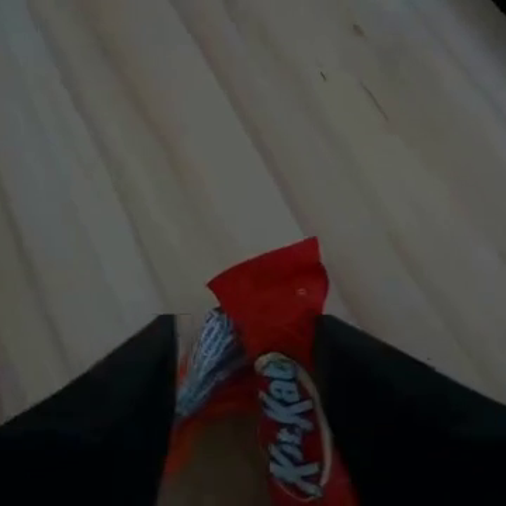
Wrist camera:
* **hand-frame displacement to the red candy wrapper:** Right 0.005 meters, then up 0.008 meters, then forward 0.007 meters
